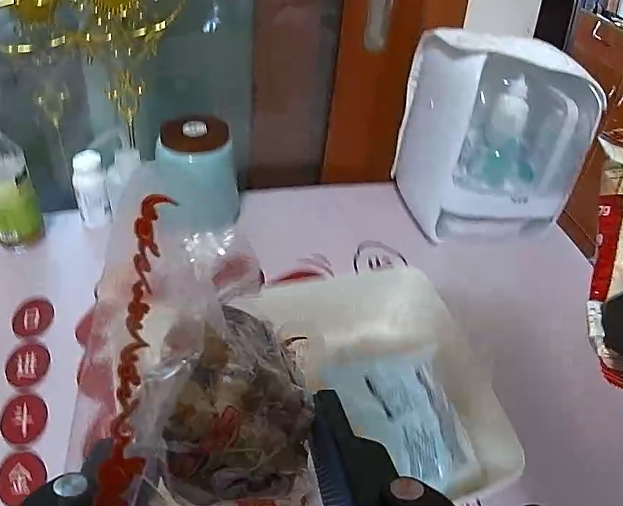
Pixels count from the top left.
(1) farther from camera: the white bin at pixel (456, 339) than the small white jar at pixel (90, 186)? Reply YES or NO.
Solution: NO
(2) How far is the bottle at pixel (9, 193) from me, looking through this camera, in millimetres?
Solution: 464 mm
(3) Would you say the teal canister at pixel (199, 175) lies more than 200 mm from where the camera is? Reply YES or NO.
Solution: YES
